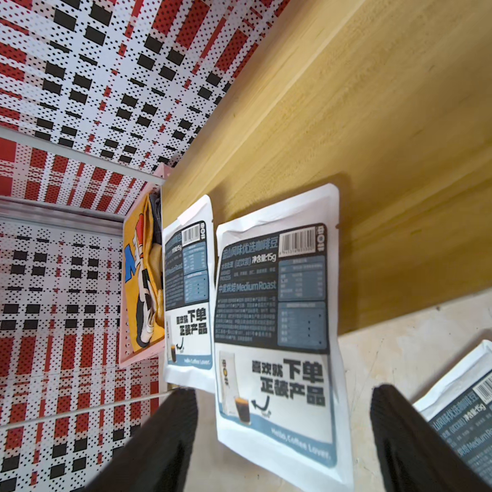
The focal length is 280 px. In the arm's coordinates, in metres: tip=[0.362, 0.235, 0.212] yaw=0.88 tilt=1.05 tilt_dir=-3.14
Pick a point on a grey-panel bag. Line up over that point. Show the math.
Grey-panel bag: pixel (275, 341)
Spot straight below the gripper: (342, 395)
Offset right in the image ≈ -0.034 m
Offset up in the image ≈ 0.020 m
Image right, in the arm's axes = (cos(yaw), sin(yaw)) = (cos(0.88), sin(0.88)) = (0.637, 0.771)
Image up, in the arm's axes = (-sin(yaw), cos(yaw)) = (-0.771, 0.637)
Move = offset right * image right + offset up * image up = -0.034 * (0.637, 0.771) + 0.020 * (-0.771, 0.637) = (-0.037, -0.013) m
Goal = tip + move = (0.362, 0.235) + (-0.037, -0.013) = (0.325, 0.222) m
Length of the move = sqrt((-0.037)^2 + (-0.013)^2) = 0.039 m
Lined up before moving (within 0.02 m)? 0.039 >= 0.02, so no
